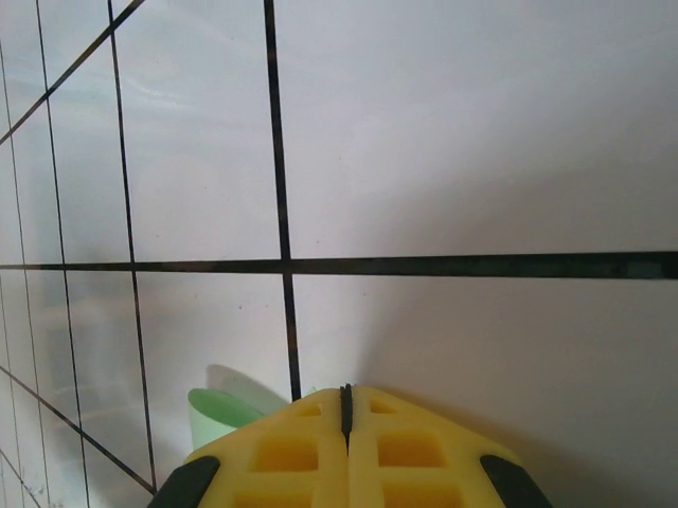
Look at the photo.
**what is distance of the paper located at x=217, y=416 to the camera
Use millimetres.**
128 mm or so.

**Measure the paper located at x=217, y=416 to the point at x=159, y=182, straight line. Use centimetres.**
8.7 cm or so.

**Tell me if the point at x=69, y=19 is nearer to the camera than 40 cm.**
Yep

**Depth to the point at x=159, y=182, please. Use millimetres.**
The depth is 155 mm.

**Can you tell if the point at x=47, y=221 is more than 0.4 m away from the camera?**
Nope

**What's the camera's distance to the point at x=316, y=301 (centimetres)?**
Looks like 10.4 cm.

